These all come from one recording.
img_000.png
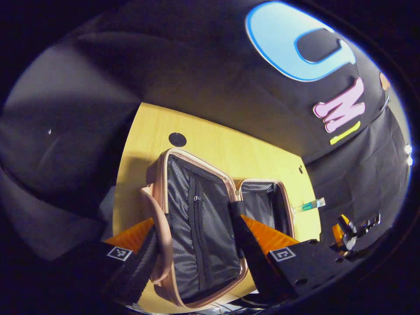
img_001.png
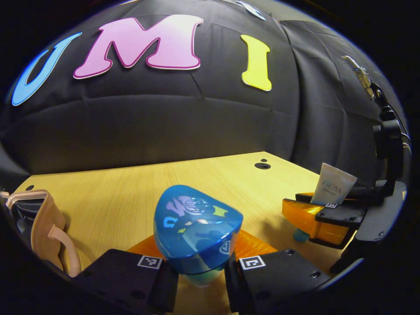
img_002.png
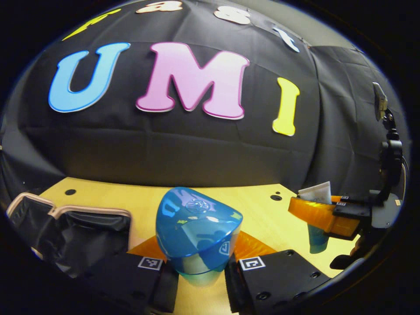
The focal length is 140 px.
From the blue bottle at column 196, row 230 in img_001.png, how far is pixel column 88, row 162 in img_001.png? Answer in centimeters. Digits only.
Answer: 48.4
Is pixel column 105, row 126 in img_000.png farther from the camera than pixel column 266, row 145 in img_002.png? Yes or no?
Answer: no
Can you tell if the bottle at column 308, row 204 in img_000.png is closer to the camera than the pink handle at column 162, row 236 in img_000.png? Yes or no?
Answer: no
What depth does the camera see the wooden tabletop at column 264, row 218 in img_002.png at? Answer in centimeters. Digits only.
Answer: 40.0
